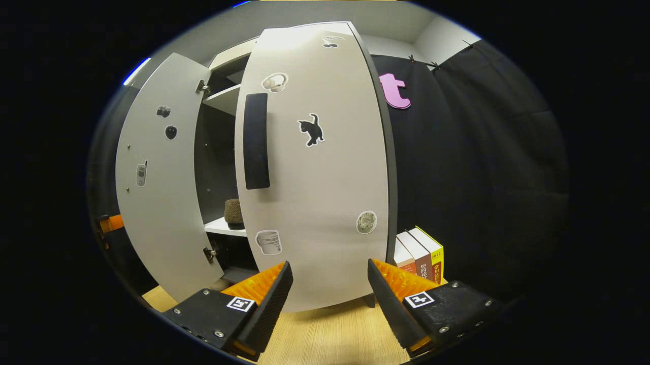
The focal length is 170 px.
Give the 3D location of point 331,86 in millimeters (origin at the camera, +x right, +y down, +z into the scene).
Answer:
(10, -209, 245)

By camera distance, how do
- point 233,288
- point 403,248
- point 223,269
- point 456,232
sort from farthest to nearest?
point 456,232
point 223,269
point 403,248
point 233,288

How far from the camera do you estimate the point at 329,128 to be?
255 millimetres

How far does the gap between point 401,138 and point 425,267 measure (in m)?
0.679

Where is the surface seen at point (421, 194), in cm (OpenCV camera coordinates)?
(48.6, 4.5, 72.2)

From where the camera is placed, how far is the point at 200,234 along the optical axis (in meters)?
0.341

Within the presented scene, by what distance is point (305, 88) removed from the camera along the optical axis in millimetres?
237

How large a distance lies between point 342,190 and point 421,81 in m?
1.006

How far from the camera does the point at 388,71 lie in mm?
690

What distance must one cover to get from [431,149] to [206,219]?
3.364 feet

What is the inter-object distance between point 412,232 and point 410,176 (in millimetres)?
406

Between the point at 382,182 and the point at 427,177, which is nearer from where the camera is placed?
the point at 382,182

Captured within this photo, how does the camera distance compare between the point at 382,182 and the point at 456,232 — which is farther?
the point at 456,232

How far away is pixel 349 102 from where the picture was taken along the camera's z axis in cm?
25.5

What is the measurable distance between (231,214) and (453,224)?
1012 millimetres

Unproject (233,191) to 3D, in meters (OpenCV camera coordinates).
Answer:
(-0.361, 0.024, 0.563)

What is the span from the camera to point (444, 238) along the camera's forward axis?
69.1cm

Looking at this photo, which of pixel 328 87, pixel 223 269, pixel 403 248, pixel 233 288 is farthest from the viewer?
pixel 223 269

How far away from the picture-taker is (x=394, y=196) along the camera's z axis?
0.971 ft

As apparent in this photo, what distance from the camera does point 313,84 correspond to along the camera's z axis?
0.238 metres

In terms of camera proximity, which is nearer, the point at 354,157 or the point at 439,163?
the point at 354,157

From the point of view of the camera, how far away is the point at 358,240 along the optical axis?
0.945 ft

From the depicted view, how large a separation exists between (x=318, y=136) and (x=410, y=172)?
25.33 inches
